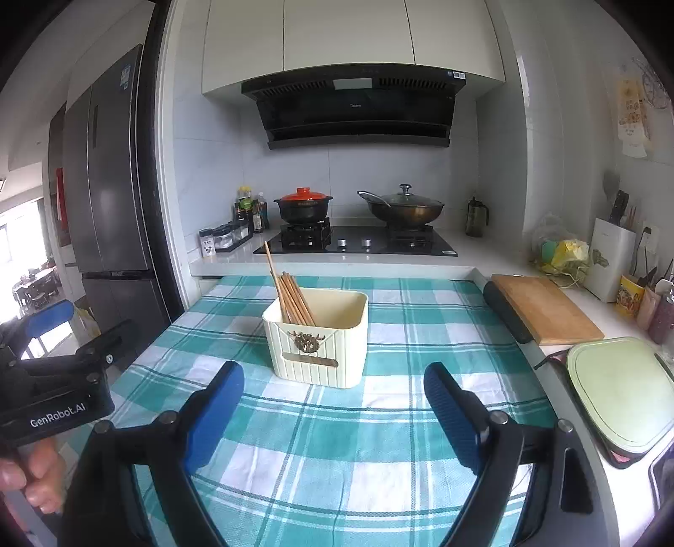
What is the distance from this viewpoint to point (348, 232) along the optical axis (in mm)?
1177

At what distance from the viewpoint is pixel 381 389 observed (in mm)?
418

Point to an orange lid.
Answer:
(303, 194)

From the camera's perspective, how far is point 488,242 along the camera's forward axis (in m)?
1.014

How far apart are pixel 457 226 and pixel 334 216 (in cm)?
66.0

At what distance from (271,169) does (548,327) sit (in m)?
1.377

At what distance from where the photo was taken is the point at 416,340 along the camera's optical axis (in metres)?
0.530

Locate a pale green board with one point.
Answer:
(619, 391)

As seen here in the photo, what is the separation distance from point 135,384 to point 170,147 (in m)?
0.785

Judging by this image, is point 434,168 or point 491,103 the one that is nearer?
point 491,103

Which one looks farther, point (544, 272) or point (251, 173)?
point (251, 173)

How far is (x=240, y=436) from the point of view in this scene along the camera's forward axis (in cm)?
33.2

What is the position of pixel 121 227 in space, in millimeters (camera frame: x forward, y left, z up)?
(822, 920, 278)

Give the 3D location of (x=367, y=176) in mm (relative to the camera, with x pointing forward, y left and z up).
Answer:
(1215, -179, 584)

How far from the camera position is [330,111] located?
0.955 metres

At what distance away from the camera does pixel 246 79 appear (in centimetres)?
73.7

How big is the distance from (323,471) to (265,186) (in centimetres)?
135.0

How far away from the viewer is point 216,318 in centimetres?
64.8

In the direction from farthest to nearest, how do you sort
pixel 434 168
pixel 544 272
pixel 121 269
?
pixel 434 168, pixel 121 269, pixel 544 272

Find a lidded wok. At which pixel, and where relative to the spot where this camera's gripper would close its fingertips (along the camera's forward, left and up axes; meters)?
[402, 206], offset (0.745, -0.252, 0.340)
